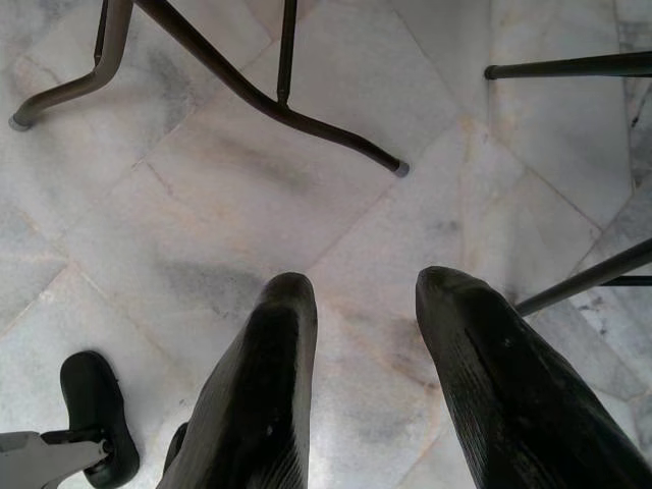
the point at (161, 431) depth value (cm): 60
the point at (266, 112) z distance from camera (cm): 53
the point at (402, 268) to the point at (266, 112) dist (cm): 32
